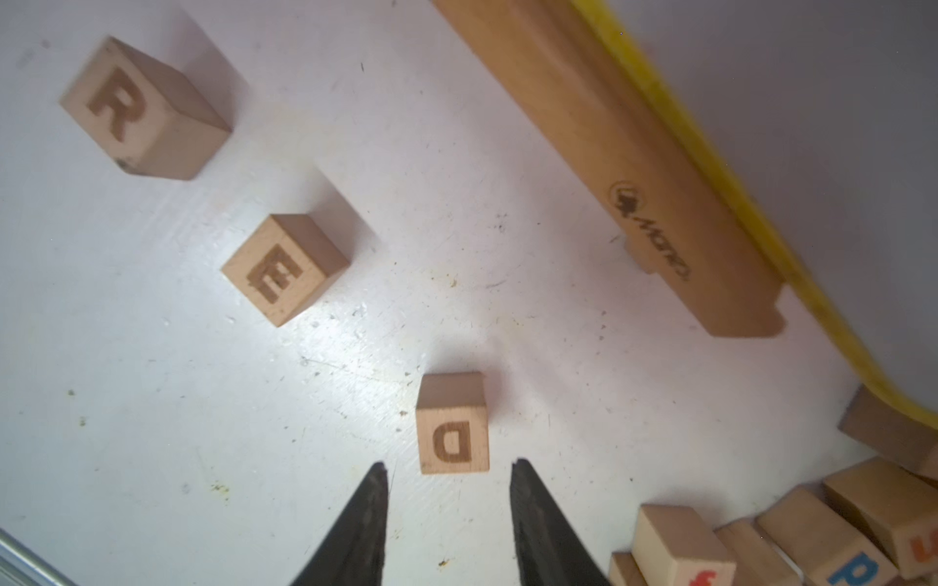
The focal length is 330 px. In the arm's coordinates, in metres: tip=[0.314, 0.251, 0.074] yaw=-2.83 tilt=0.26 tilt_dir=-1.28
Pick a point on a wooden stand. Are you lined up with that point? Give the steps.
Wooden stand: pixel (660, 203)
Going straight down, the gripper lands at: (456, 403)
Offset right in the picture ~ 0.059 m
Offset up in the picture ~ 0.073 m
Picture right, in the arm's axes = (cos(yaw), sin(yaw)) = (cos(-2.83), sin(-2.83)) = (-0.952, -0.307)
Picture up, in the arm's axes = (-sin(yaw), cos(yaw)) = (0.307, -0.952)
Move = offset right * picture right + offset up * picture up = 0.059 * (-0.952, -0.307) + 0.073 * (0.307, -0.952) = (-0.034, -0.088) m
Target = tip + move = (0.314, 0.251) + (-0.034, -0.088) = (0.280, 0.163) m
Distance to move = sqrt((-0.034)**2 + (-0.088)**2) = 0.094 m
Lined up (within 0.02 m)? 0.094 >= 0.02, so no
